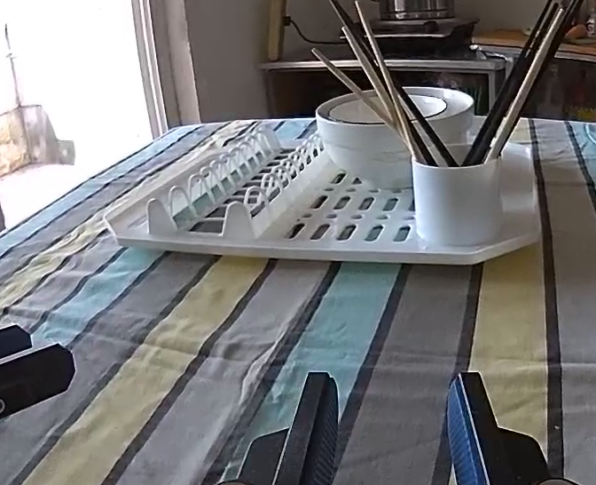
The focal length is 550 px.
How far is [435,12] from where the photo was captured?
57.17 inches

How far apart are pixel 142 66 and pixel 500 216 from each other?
4.272 feet

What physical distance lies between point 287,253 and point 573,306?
0.206 meters

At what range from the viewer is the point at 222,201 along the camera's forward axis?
0.542 meters

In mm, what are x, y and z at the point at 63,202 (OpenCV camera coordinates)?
(-296, -49, 639)

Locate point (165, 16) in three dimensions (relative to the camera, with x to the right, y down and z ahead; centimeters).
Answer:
(-38.0, -61.1, 138.1)

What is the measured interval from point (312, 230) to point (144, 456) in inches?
9.65

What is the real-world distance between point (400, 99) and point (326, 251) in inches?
5.14

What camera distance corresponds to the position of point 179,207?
498 mm

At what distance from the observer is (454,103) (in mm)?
510

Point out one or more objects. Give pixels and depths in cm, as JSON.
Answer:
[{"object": "holder", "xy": [455, 200], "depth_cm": 37.1}, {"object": "chopsticks", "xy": [384, 75], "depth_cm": 39.5}]

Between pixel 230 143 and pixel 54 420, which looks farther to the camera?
pixel 230 143

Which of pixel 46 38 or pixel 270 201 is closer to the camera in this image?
pixel 270 201

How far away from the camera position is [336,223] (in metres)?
0.463

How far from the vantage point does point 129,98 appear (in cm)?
153.8

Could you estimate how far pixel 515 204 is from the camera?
428mm

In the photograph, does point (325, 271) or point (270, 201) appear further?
point (270, 201)

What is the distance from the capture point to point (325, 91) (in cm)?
169.9
